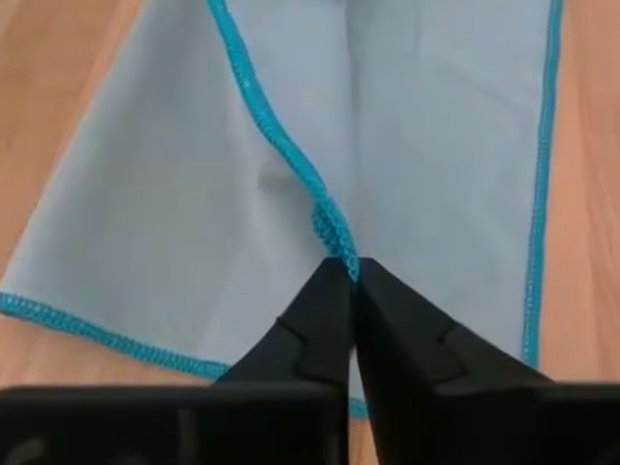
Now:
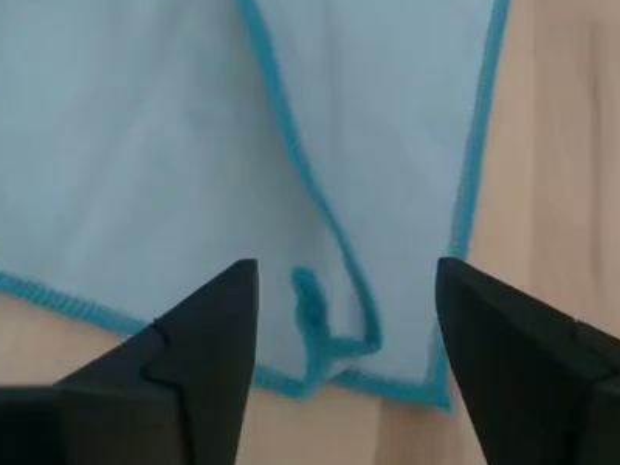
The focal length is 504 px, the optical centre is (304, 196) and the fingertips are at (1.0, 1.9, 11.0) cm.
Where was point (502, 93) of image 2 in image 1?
[557, 175]
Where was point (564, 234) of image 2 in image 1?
out of view
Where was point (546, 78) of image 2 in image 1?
[594, 159]
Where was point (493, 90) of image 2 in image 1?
[549, 173]
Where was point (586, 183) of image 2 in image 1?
out of view
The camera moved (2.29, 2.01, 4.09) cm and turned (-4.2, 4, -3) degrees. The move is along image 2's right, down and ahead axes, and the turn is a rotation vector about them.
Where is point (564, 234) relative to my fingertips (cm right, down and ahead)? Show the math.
In image 1: out of view, so can't triangulate
Depth by eye ≈ 17.8 cm
Right of the camera = (x - centre x) · depth / focal length = (564 - 304) · 17.8 / 504 = 9.2 cm
Down from the camera = (y - centre y) · depth / focal length = (234 - 196) · 17.8 / 504 = 1.3 cm
Offset = (right, down, depth) - fingertips = (9.2, 1.3, 17.8) - (1.0, 1.9, 11.0) = (8.2, -0.6, 6.8) cm
Would closing now pinch that exact spot? no
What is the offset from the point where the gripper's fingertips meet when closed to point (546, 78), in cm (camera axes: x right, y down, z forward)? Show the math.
In image 1: (594, 159)
Lens distortion: small
Without the rotation = (594, 159) rotated by (4.2, -4, 3) degrees = (553, 138)
Shift in y = 138 - 78 = 60 px
Pixels from centre = 138 - 196 = -58 px
Depth = (focal length · move down - pixels from centre · move ahead) / shift = (504 · 2.01 - (-58) · 4.09) / 60 = (1013.04 - (-237.22)) / 60 = 1250.26 / 60 = 20.8 cm
Right of the camera = (x - centre x) · depth / focal length = (546 - 304) · 20.8 / 504 = 10.0 cm
Down from the camera = (y - centre y) · depth / focal length = (78 - 196) · 20.8 / 504 = -4.9 cm
Offset = (right, down, depth) - fingertips = (10.0, -4.9, 20.8) - (1.0, 1.9, 11.0) = (9.0, -6.8, 9.8) cm
Would closing now pinch that exact spot? no
